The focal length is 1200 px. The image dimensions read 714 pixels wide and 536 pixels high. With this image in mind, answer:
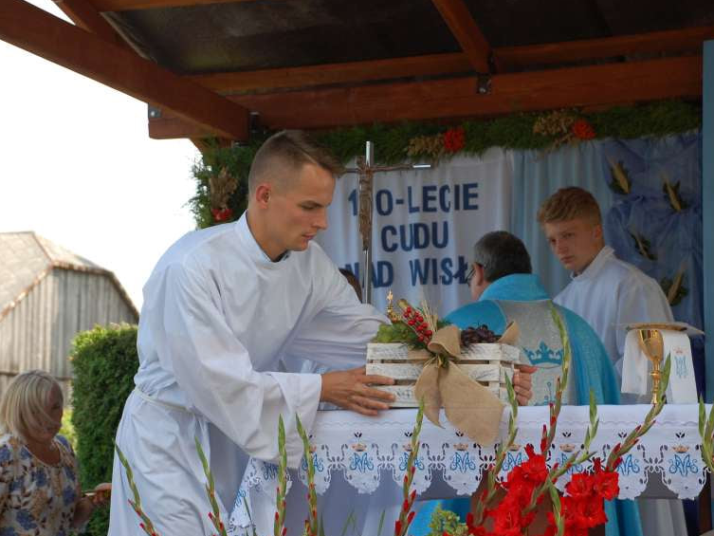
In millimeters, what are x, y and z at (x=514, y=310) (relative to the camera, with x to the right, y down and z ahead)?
(637, 173, 4837)

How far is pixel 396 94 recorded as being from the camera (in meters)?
7.16

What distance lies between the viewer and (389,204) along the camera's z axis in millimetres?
7367

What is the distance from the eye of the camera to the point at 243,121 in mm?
7370

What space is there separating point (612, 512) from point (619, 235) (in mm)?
2752

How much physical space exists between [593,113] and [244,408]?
4.03 m

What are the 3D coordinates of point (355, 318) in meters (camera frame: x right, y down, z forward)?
(-0.01, 0.17, 4.05)

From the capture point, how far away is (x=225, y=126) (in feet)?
23.7

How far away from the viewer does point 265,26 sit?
7097 mm

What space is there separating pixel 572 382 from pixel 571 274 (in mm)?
2003

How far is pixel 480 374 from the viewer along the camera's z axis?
331 cm

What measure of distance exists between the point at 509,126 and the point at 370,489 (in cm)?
401

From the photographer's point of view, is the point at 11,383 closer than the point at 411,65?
Yes

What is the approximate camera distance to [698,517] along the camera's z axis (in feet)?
19.1

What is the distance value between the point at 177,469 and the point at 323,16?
393 centimetres

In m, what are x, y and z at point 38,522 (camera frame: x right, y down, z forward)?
(-1.48, 1.18, 5.58)

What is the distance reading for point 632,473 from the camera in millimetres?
3167

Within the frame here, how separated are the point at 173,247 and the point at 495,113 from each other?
3.65m

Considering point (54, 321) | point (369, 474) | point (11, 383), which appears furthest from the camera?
point (54, 321)

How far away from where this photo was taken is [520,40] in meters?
6.97

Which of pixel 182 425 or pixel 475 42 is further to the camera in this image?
pixel 475 42

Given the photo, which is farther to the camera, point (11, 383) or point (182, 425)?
point (11, 383)

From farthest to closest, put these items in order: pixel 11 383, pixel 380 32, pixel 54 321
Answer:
1. pixel 54 321
2. pixel 380 32
3. pixel 11 383
